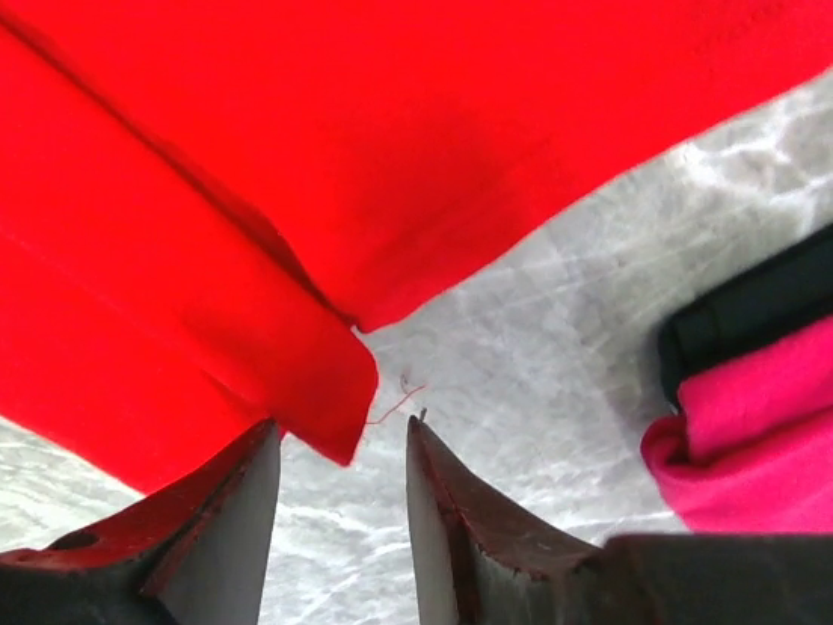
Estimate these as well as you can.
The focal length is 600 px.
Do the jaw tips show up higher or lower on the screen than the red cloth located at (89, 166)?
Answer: lower
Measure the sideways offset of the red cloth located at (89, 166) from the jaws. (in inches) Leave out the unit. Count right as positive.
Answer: -2.0
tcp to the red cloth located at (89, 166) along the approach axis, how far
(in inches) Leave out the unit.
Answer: 1.1
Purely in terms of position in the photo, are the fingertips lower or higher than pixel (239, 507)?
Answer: higher
